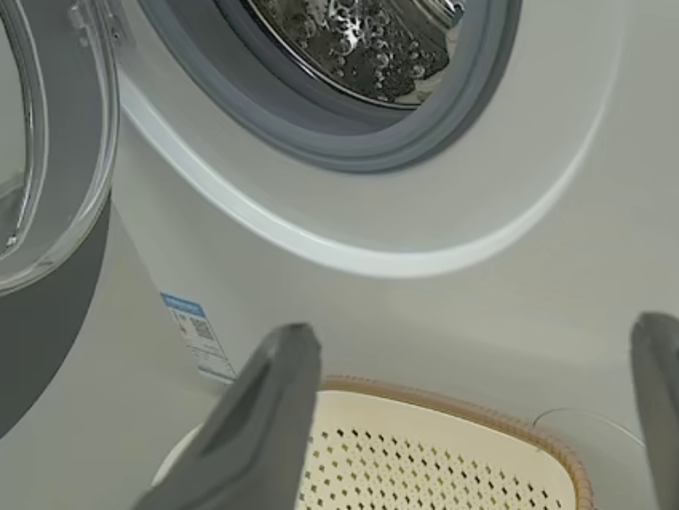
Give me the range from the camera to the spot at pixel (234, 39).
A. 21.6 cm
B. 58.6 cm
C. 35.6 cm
B
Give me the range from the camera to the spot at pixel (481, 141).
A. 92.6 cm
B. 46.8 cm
B
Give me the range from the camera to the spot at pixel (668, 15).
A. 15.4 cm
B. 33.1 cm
B
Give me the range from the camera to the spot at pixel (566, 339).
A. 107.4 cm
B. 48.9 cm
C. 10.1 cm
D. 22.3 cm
B
